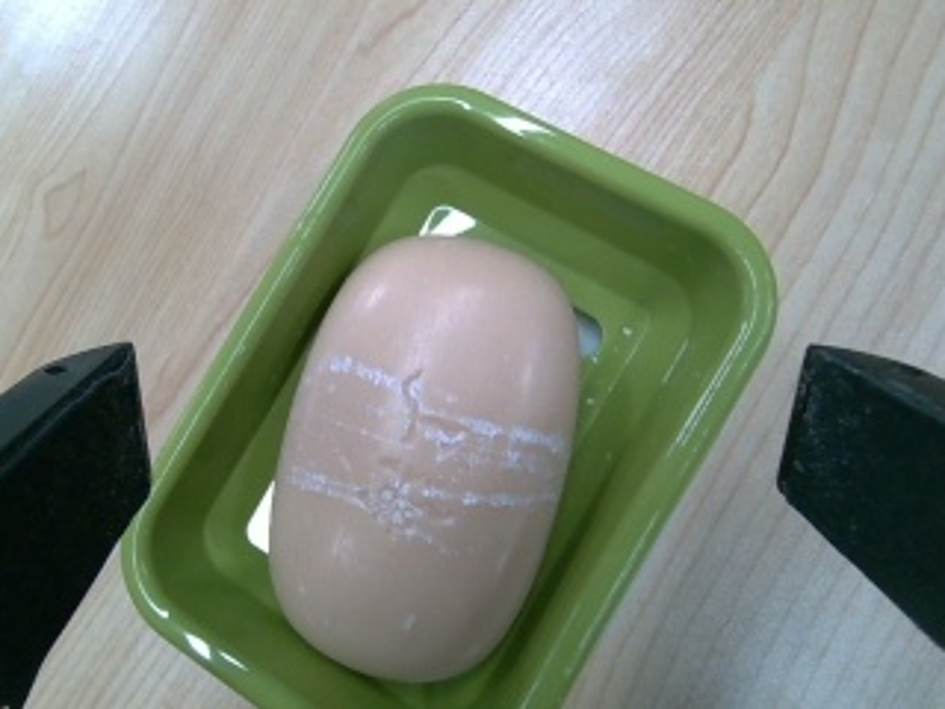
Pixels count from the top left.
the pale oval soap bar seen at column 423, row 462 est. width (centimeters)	5.5
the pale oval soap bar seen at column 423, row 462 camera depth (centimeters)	12.2
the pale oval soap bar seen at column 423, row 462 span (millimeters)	89
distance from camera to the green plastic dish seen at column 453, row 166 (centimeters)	14.7
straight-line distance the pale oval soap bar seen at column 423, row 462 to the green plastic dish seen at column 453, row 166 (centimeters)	6.8
